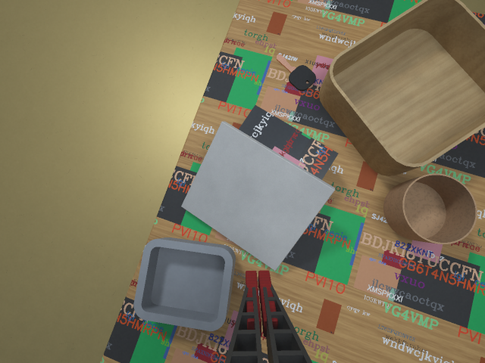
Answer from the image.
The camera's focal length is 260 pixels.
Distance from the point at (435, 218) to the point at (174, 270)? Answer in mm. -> 275
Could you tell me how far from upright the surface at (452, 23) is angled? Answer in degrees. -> 0
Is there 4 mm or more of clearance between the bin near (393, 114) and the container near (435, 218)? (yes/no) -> yes
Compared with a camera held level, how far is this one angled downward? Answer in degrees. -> 80
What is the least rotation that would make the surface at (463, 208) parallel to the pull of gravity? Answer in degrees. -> 1
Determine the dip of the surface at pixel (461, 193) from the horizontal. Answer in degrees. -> 90
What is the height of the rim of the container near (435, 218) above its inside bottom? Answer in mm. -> 36
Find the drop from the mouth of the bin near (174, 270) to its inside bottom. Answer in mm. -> 22
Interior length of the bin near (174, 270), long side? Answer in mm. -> 74
